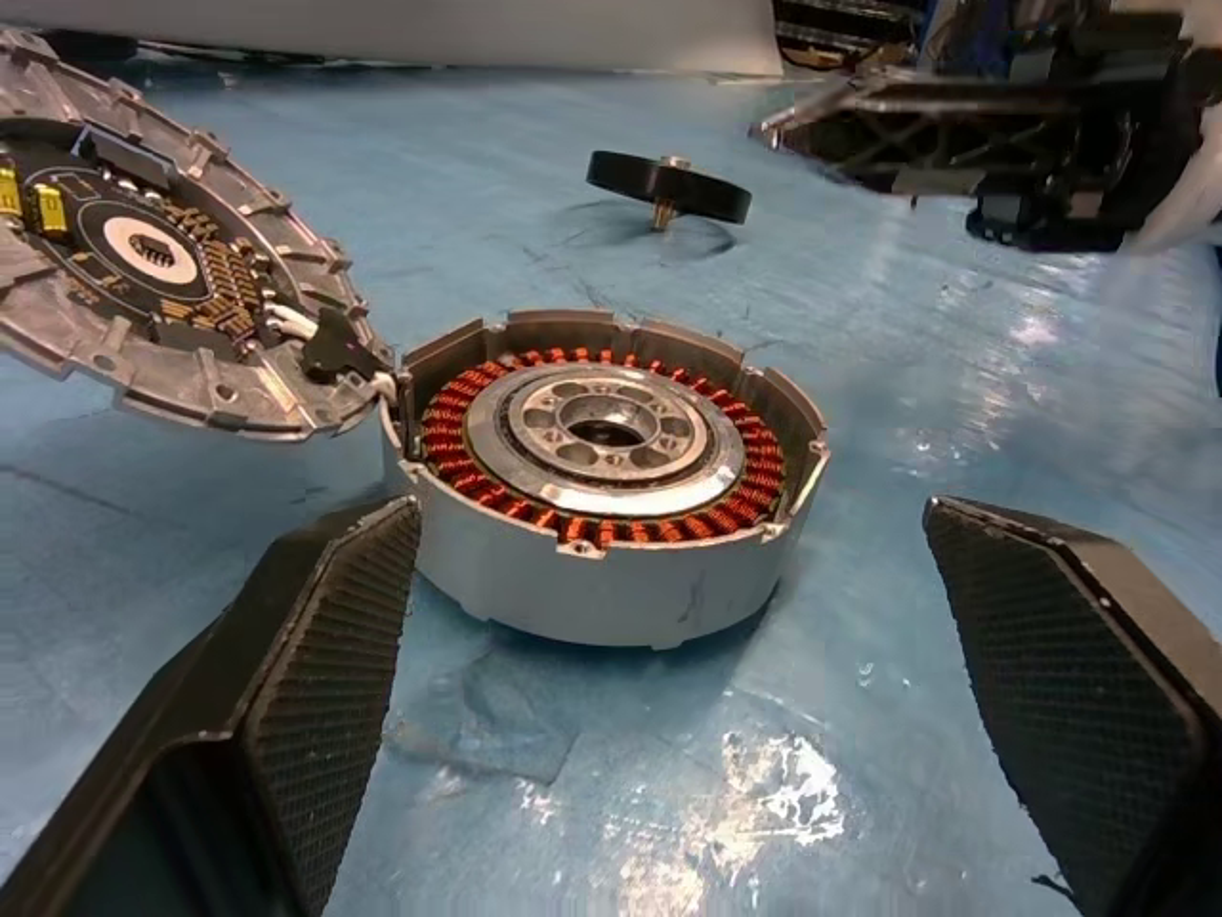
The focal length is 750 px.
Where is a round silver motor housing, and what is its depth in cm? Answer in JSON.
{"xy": [625, 593], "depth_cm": 13.7}
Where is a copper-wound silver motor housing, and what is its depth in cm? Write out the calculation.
Position in the image: (575, 440)
Edge pixels: (386, 436), (802, 520)
Size in the image = sqrt((802 - 386)^2 + (520 - 436)^2) = 424 px
Physical size: about 8.5 cm
Depth = focal length * physical size / size in the image = 750 * 8.5 / 424 = 15.0 cm
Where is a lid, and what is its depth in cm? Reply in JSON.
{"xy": [163, 276], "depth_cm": 13.0}
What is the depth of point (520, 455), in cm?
15.2
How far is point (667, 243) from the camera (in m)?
0.393
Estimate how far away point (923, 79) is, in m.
0.187
